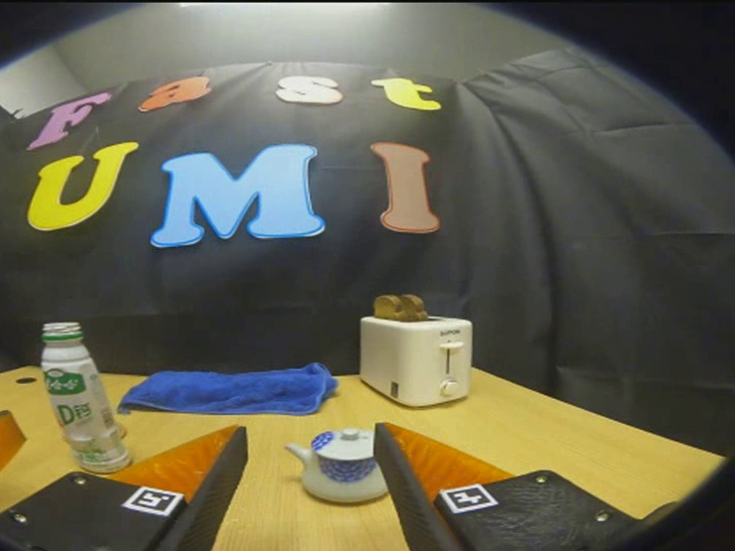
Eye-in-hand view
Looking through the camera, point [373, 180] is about 71.7 cm away.
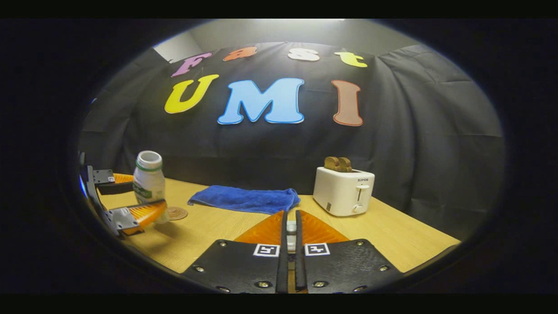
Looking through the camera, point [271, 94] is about 58.1 cm away.
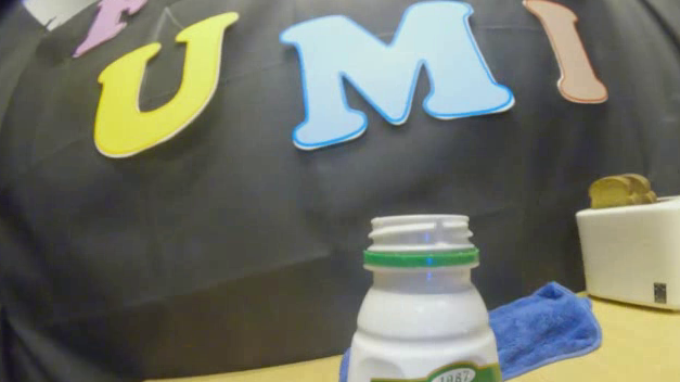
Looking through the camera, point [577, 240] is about 47.9 cm away.
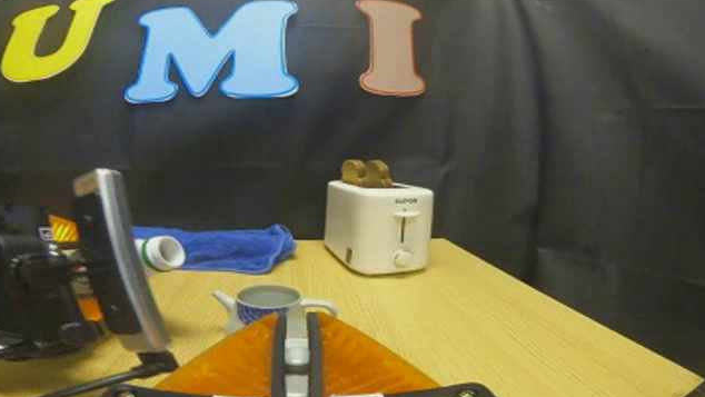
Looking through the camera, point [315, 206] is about 73.8 cm away.
